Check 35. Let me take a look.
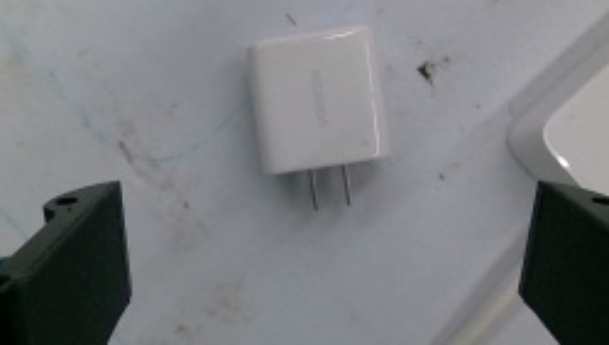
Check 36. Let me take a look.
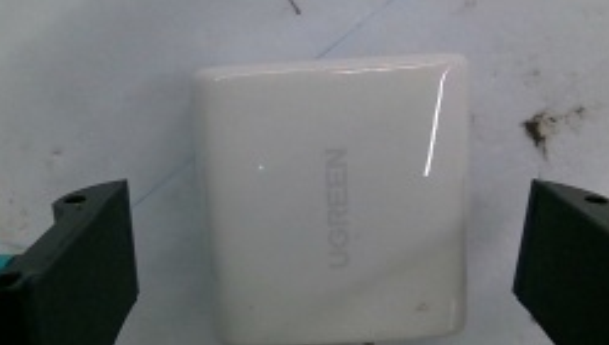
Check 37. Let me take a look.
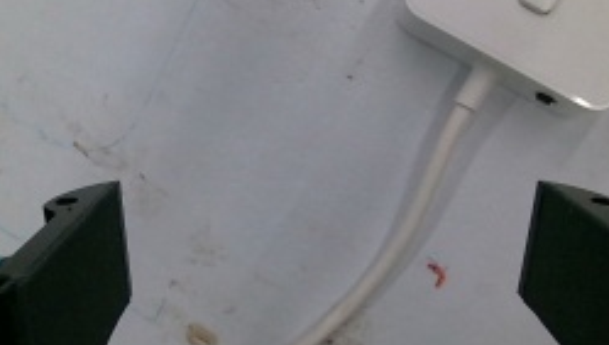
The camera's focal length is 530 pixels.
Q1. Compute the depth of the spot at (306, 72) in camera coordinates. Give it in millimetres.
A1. 234

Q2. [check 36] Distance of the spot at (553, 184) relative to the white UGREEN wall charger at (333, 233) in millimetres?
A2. 46

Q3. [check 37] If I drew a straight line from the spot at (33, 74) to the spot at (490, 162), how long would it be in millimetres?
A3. 211

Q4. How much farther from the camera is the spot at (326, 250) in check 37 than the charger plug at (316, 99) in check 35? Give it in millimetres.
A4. 45

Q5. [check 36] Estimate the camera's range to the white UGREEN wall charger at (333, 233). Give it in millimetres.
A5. 88

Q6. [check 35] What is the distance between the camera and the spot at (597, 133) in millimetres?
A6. 190

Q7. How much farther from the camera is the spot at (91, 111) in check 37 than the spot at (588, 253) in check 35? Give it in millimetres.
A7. 154

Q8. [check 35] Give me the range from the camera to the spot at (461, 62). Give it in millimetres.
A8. 220

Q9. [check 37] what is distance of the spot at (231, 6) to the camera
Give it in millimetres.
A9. 236

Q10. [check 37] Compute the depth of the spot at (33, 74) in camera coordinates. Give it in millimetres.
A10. 246

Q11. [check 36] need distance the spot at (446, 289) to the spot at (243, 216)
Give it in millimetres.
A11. 37

